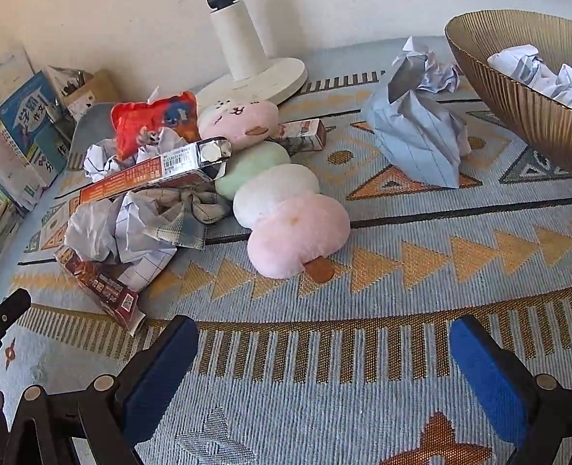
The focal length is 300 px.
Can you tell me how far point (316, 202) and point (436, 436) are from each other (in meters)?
0.123

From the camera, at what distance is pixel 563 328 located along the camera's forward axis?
8.8 centimetres

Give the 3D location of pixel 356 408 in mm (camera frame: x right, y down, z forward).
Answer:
(28, 74, 108)

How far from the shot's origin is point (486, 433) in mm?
80

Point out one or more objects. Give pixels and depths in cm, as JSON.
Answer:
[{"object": "dango plush", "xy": [277, 188], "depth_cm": 16.9}]

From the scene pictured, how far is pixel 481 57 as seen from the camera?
0.614ft

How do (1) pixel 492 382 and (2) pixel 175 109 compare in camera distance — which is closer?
(1) pixel 492 382

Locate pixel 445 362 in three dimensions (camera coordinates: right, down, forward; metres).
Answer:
(0.066, 0.056, 0.106)

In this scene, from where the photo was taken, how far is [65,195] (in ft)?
1.263

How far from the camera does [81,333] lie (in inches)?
7.45

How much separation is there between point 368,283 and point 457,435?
0.085 metres

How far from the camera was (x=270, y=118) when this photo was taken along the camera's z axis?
7.45 inches

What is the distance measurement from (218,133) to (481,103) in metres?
0.220

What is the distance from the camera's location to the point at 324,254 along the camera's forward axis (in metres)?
0.143

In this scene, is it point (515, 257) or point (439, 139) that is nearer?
point (515, 257)

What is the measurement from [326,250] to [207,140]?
104 mm

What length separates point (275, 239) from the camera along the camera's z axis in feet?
0.471
